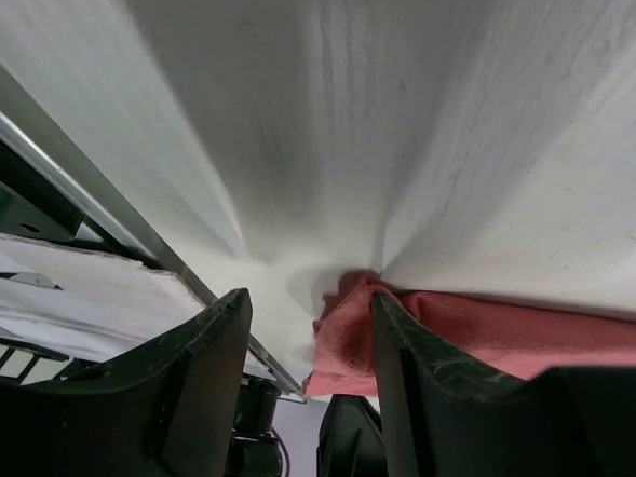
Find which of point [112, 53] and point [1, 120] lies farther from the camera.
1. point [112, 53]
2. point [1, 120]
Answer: 2. point [1, 120]
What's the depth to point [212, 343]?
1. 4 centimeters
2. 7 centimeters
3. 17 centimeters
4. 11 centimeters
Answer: 4. 11 centimeters
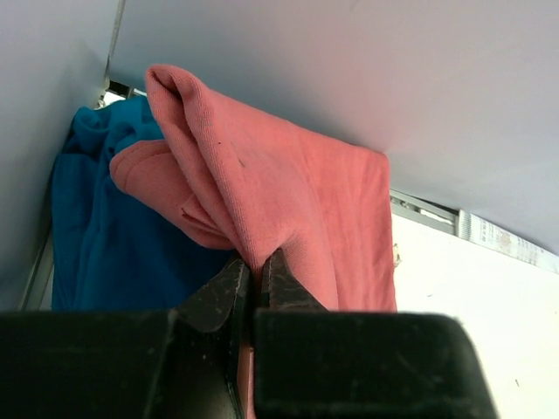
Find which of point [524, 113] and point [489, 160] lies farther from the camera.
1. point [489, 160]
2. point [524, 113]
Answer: 1. point [489, 160]
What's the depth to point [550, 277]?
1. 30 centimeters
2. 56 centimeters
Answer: 2. 56 centimeters
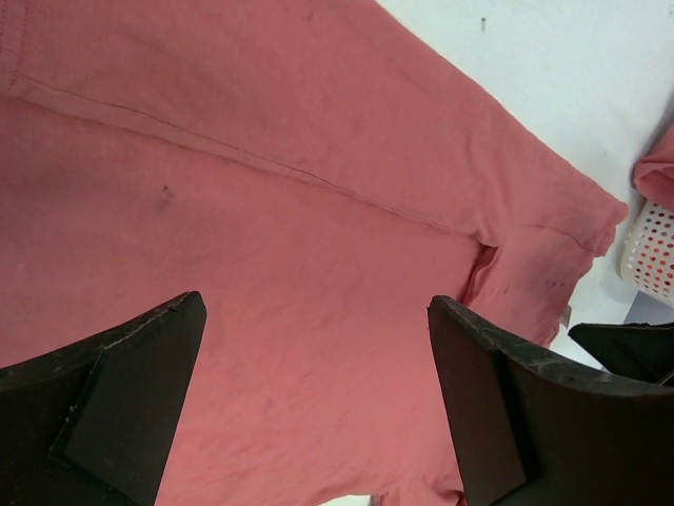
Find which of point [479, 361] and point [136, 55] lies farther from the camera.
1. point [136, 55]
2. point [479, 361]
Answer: 1. point [136, 55]
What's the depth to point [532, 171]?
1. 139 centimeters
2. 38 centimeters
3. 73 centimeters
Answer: 2. 38 centimeters
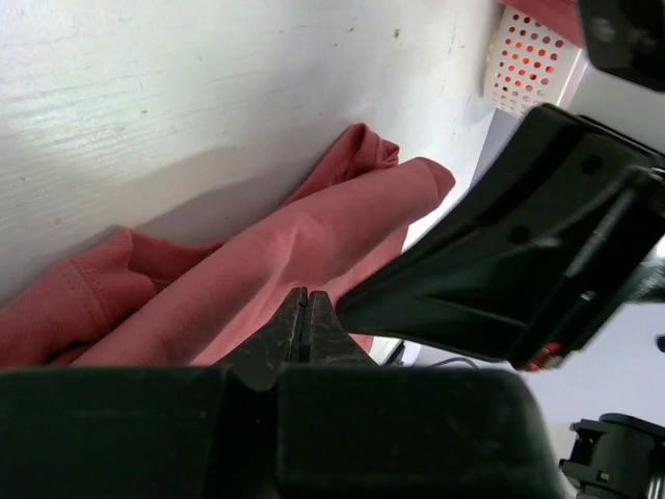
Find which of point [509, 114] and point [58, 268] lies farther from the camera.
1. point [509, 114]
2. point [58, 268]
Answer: 1. point [509, 114]
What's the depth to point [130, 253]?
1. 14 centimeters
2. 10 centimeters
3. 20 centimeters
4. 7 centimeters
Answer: 1. 14 centimeters
